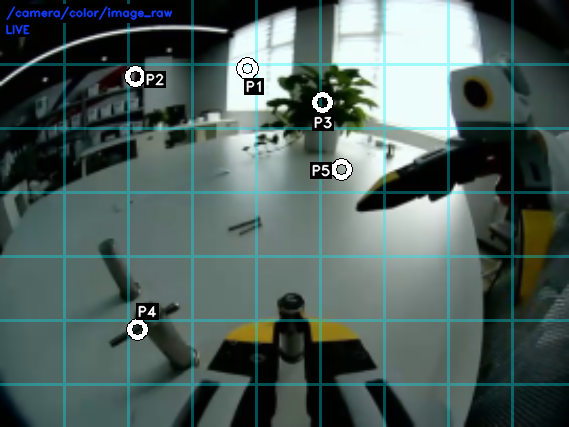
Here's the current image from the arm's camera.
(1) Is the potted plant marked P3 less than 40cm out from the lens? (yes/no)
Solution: no
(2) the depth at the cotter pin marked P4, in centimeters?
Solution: 8.5cm
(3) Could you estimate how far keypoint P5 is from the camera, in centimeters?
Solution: 59.7cm
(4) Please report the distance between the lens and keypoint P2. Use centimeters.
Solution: 330.4cm
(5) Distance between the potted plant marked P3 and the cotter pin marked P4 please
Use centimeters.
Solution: 79.5cm
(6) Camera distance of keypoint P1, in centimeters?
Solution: 318.9cm
